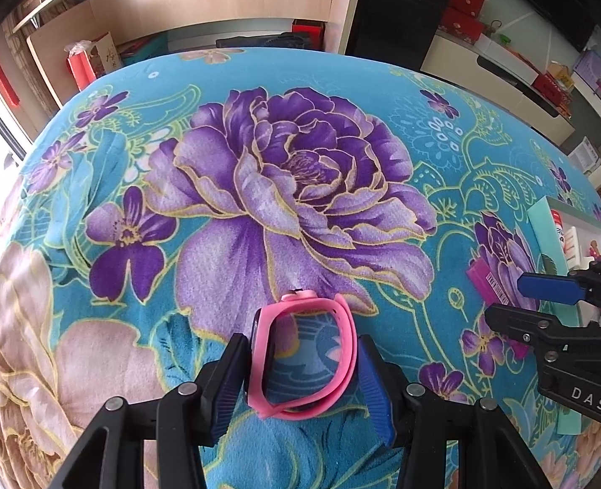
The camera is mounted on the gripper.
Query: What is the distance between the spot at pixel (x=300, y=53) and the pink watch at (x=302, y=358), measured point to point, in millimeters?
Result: 308 millimeters or so.
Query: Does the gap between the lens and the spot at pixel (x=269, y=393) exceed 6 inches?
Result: no
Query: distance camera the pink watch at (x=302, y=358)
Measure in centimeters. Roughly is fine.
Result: Roughly 12 centimeters.
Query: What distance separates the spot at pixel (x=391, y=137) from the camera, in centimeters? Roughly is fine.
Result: Looks like 19 centimeters.
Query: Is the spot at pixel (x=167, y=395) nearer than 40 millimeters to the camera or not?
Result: no
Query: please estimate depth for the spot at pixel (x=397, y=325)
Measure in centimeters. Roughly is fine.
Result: I'd estimate 13 centimeters.
